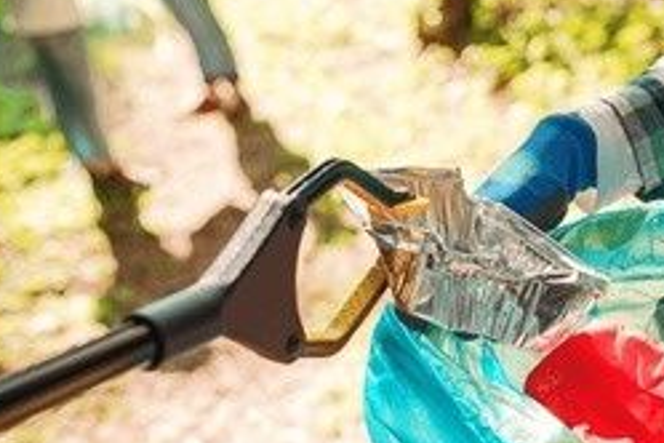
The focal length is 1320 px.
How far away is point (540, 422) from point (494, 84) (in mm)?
5033

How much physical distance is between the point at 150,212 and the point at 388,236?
4449 mm

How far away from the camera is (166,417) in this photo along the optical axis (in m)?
4.06

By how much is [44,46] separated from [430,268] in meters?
4.50

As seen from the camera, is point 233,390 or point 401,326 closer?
point 401,326

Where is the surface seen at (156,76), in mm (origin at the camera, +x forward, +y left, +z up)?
(7318, 929, 775)

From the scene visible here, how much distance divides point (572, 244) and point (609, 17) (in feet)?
16.3

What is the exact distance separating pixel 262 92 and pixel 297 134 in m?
0.69

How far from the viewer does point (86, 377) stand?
36.2 inches

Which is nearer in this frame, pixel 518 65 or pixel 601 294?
pixel 601 294

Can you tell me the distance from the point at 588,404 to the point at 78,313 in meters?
3.77

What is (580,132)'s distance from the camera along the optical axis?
1.40 metres

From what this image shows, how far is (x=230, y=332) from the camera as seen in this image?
1.04 meters

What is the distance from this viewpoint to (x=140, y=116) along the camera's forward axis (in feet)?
22.1

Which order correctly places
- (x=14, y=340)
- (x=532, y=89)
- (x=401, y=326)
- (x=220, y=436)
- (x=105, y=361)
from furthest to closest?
(x=532, y=89) > (x=14, y=340) > (x=220, y=436) > (x=401, y=326) > (x=105, y=361)

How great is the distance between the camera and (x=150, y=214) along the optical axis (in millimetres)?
5553

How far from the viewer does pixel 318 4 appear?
25.6ft

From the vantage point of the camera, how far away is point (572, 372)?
4.18ft

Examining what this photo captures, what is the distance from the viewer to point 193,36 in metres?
6.19

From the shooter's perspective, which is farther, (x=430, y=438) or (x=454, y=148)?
(x=454, y=148)

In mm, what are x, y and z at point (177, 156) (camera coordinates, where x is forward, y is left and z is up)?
(6159, 691, 293)

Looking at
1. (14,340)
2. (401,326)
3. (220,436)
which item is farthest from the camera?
(14,340)

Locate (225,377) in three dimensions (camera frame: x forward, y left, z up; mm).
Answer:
(4214, 331, -490)
